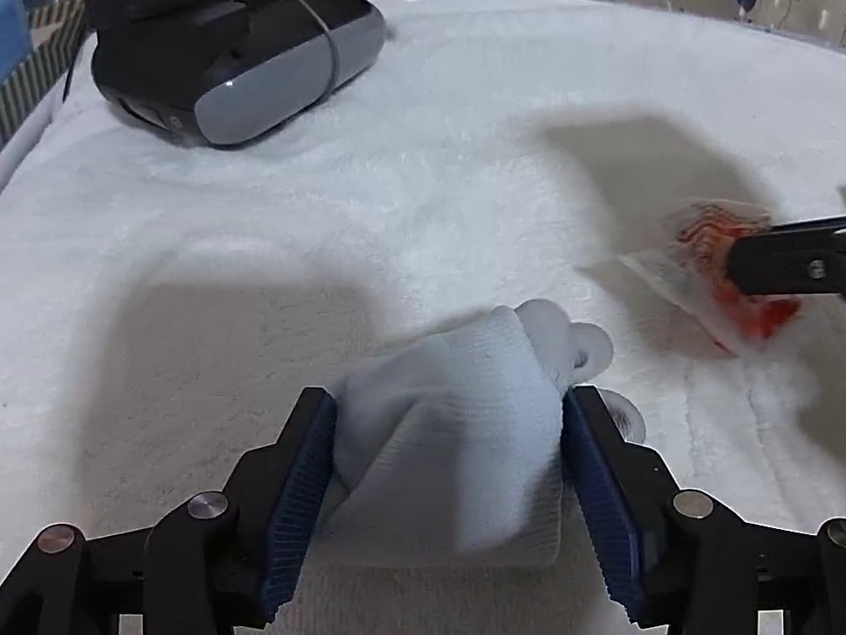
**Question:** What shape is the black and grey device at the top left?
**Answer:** It is a wide, boxy shape with rounded corners.

**Question:** Estimate the camera's range to the pale blue sock at (449, 455). [inches] Round it.
**Answer:** 4 in

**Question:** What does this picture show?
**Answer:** A black robotic gripper with blue ridged pads is holding a pale, folded sock-like piece of fabric over a white cloth surface.

**Question:** Find the true width of the pale blue sock at (449, 455). [inches] Round it.
**Answer:** 2 in

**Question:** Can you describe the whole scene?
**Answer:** A soft white cloth covers the surface, and a gripper in the foreground grasps a pale bundle of ribbed fabric. On the right, a second black tool is at a clear packet with red markings or contents. A black and grey device with a cord or strap across it sits at the upper left.

